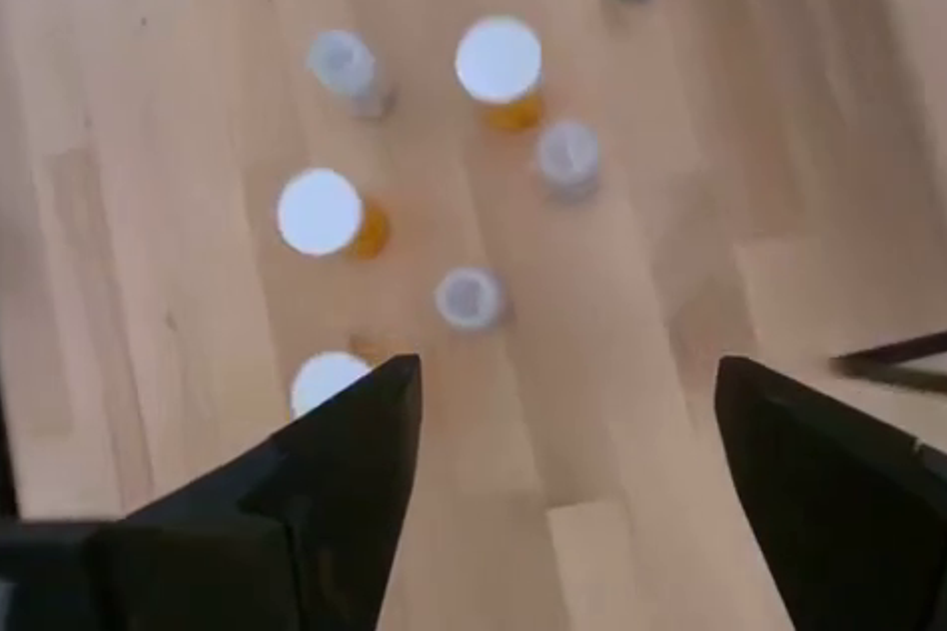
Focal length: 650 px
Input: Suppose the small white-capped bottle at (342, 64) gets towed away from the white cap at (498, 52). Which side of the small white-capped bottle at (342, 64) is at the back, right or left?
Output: right
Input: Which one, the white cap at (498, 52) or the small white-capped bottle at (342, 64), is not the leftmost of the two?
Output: the white cap
